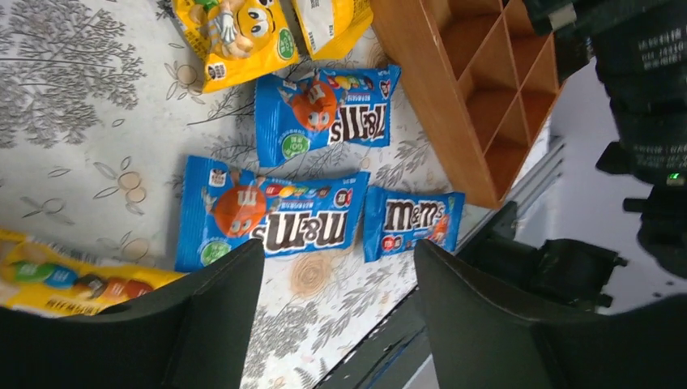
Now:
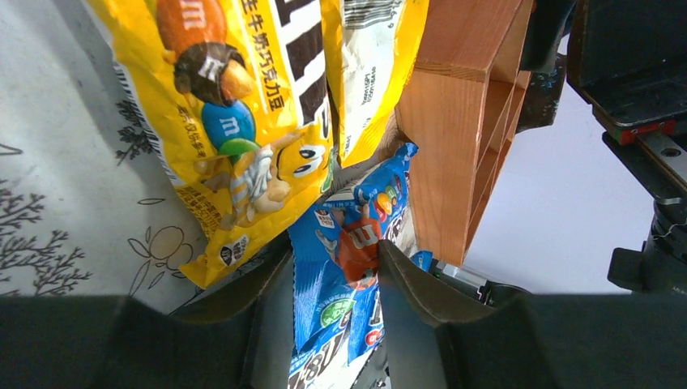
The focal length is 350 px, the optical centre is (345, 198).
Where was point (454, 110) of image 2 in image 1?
[409, 21]
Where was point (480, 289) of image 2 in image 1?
[538, 249]
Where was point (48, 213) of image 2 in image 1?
[126, 34]
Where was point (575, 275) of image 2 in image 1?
out of view
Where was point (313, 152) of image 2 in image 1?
[257, 14]
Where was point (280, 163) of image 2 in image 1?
[239, 22]
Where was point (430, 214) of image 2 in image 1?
[445, 145]
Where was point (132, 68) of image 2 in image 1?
out of view
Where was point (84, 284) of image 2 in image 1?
[143, 79]
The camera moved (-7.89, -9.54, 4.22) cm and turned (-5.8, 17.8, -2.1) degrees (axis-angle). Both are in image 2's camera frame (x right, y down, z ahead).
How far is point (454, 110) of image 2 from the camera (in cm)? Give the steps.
Match in image 1: (409, 21)
Lens distortion: small
Corrected for the turn = (409, 21) rotated by (5.8, -17.8, 2.1) degrees = (307, -23)
Parallax in x = 307 - 454 = -147 px
Pixels from centre = 307 - 345 = -38 px
Depth = (focal length * move right - pixels from centre * move ahead) / parallax = (350 * (-7.89) - (-38) * 4.22) / (-147) = (-2761.5 - (-160.36)) / (-147) = -2601.14 / (-147) = 17.7 cm
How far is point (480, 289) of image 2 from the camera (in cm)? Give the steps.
Match in image 1: (538, 249)
Lens distortion: small
Corrected for the turn = (538, 249) rotated by (5.8, -17.8, 2.1) degrees = (411, 214)
Parallax in y = 214 - 289 = -75 px
Pixels from centre = 214 - 198 = 16 px
Depth = (focal length * move down - pixels from centre * move ahead) / parallax = (350 * (-9.54) - 16 * 4.22) / (-75) = (-3339 - 67.52) / (-75) = -3406.52 / (-75) = 45.4 cm
